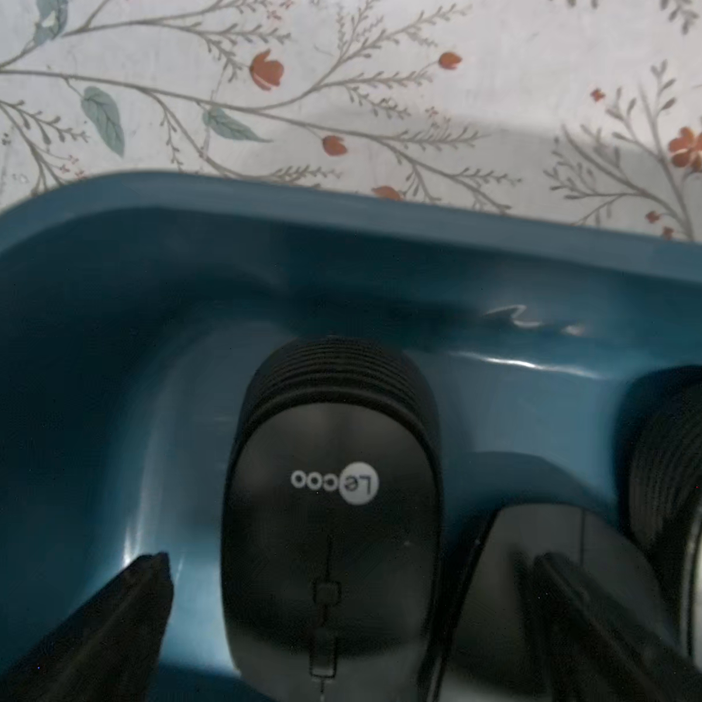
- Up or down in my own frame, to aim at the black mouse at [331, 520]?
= up
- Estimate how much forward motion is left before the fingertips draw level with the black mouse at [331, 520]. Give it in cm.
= 0.5
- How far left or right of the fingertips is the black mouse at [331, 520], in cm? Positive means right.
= -0.3
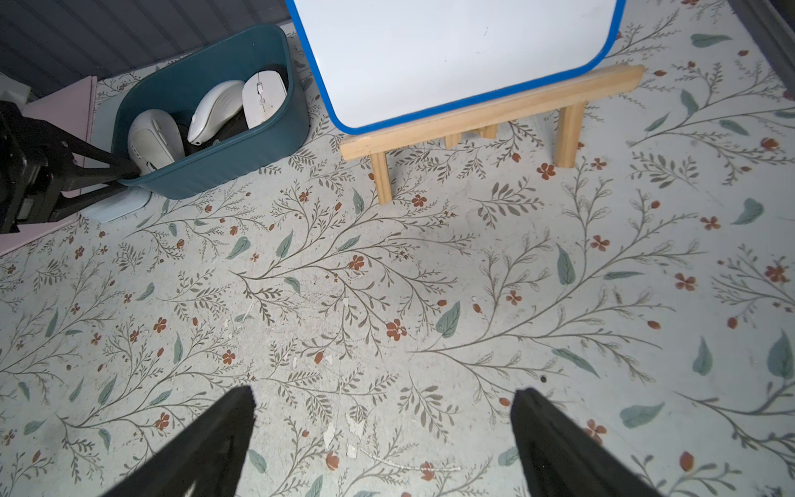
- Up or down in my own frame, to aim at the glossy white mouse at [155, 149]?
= up
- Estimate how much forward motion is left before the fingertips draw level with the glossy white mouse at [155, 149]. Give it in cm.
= 28.0
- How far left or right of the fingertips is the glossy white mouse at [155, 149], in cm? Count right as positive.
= -27.7
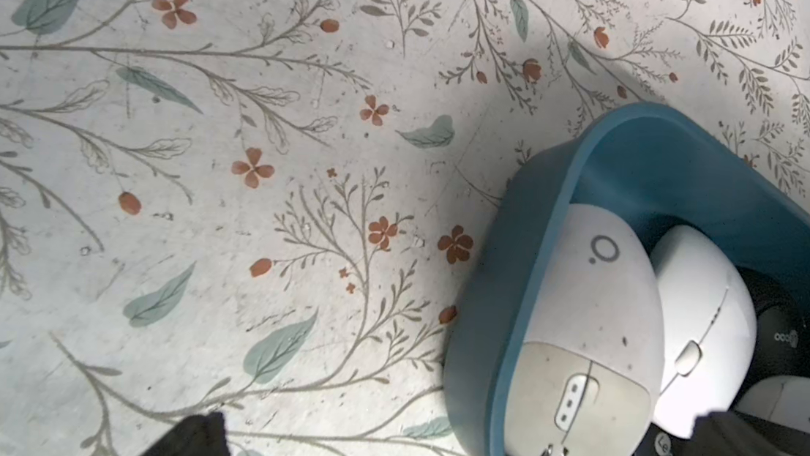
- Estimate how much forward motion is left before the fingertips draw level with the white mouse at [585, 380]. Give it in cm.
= 5.8
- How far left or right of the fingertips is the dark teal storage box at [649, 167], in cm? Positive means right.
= +9.7
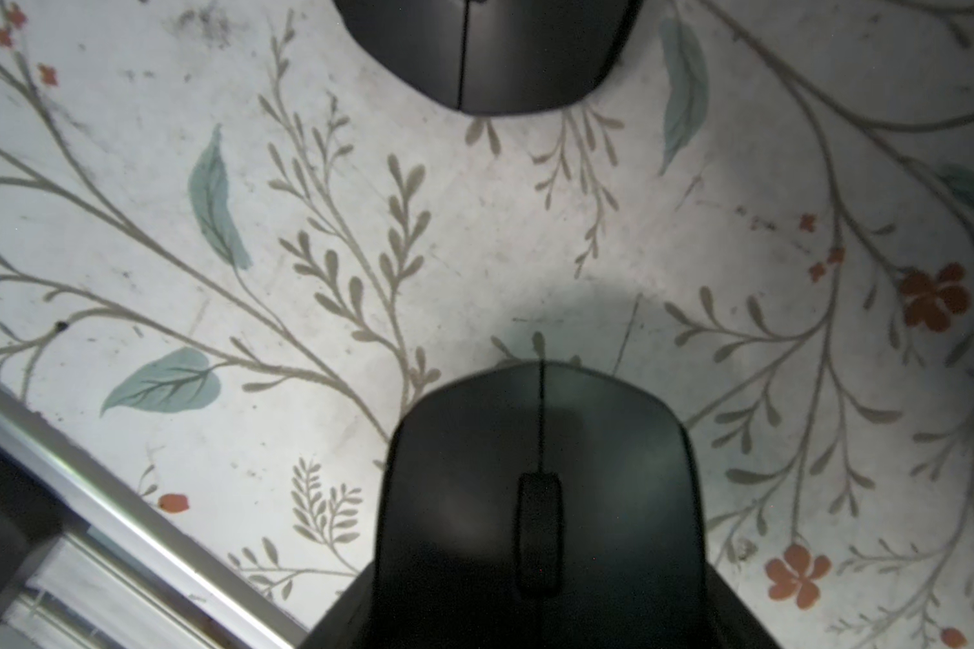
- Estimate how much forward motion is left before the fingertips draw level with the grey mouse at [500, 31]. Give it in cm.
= 2.3
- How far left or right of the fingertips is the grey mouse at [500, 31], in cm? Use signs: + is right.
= -0.8
